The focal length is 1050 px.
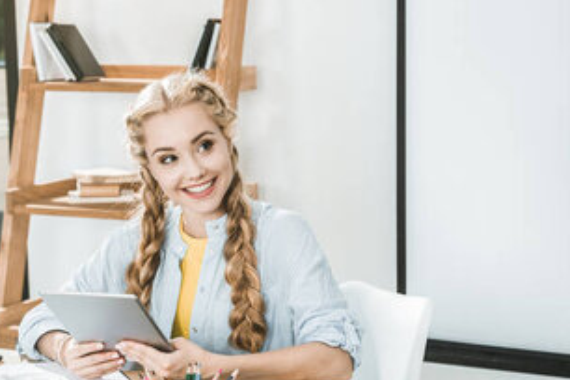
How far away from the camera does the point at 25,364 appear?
193 cm

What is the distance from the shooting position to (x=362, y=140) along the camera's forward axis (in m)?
3.07

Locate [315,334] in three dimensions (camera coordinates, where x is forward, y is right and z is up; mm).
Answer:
(1981, 58, -272)

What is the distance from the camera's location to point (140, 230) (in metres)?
2.26

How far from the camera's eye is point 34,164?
3417 millimetres

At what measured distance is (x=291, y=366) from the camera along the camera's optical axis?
1889 mm

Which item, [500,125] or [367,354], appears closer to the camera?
[367,354]

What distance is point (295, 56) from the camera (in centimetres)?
315

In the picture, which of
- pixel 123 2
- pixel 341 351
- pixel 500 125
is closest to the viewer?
pixel 341 351

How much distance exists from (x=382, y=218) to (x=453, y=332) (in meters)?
0.39

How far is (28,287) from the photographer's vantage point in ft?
12.3

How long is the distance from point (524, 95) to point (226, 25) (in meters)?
0.86

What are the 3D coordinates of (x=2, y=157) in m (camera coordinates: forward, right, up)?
(3.85, -1.01, 0.12)

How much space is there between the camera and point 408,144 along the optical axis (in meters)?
2.97

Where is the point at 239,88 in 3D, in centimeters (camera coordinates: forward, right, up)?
(305, -13, 29)

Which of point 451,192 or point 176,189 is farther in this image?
point 451,192

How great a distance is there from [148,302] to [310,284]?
1.19 feet

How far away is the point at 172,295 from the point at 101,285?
171 mm

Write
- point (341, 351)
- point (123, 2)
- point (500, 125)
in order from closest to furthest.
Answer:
point (341, 351)
point (500, 125)
point (123, 2)

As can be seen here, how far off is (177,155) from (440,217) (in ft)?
3.42

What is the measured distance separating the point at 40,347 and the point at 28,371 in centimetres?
16

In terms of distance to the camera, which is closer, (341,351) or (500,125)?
(341,351)

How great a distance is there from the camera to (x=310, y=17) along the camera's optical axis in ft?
10.2
